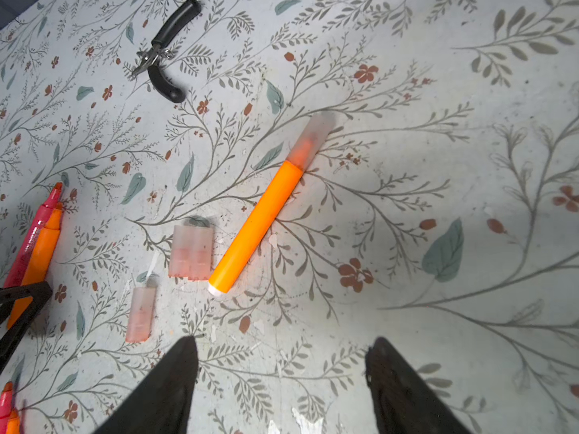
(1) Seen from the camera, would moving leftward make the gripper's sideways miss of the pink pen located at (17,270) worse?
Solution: no
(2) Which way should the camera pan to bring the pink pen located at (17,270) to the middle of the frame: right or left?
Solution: left
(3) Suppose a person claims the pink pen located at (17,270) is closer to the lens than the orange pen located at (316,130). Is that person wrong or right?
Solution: wrong
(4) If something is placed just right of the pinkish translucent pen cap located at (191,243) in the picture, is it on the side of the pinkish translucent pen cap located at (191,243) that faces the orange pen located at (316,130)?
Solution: yes
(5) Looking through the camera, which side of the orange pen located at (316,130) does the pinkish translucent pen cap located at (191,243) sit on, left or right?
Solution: left
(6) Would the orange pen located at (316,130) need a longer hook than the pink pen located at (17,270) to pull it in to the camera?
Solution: no
